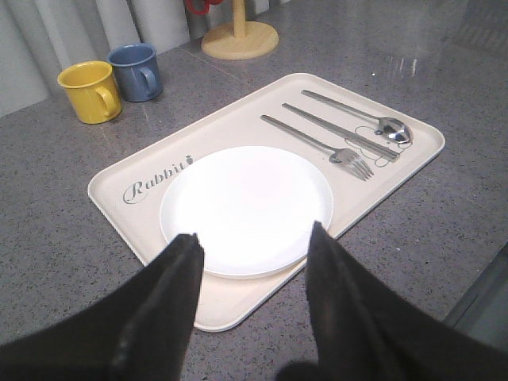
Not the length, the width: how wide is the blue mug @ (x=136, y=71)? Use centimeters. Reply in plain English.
To fit around the blue mug @ (x=136, y=71), the fingers should spread 6.5 centimeters.
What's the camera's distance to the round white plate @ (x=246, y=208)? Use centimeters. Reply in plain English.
Along the camera's viewing axis, the round white plate @ (x=246, y=208) is 42.6 centimeters out.
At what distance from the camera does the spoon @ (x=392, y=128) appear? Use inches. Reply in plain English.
The z-distance from the camera to the spoon @ (x=392, y=128) is 20.0 inches.
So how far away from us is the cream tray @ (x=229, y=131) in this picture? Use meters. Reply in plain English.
From where the picture was taken, the cream tray @ (x=229, y=131) is about 0.541 meters away.
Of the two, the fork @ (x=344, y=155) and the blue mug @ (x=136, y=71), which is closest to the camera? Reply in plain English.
Of the fork @ (x=344, y=155) and the blue mug @ (x=136, y=71), the one in front from the camera's view is the fork.
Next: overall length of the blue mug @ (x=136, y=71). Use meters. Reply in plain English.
The actual length of the blue mug @ (x=136, y=71) is close to 0.093 meters.
